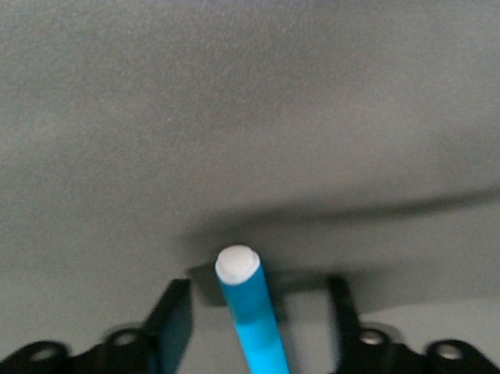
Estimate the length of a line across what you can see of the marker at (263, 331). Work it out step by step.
True size ≈ 1.4 cm
Edges: (240, 340), (278, 327)
Size in pixels = √((278 - 240)² + (340 - 327)²) = 40 px
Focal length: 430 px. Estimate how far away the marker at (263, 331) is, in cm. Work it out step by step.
Distance from the camera = focal length · true size / size in pixels = 430 · 1.4 / 40 = 15.1 cm
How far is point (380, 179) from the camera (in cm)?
12.6
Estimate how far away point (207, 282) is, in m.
0.154
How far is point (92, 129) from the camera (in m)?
0.123
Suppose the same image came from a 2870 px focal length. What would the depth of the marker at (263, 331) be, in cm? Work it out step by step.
Distance from the camera = focal length · true size / size in pixels = 2870 · 1.4 / 40 = 100.4 cm
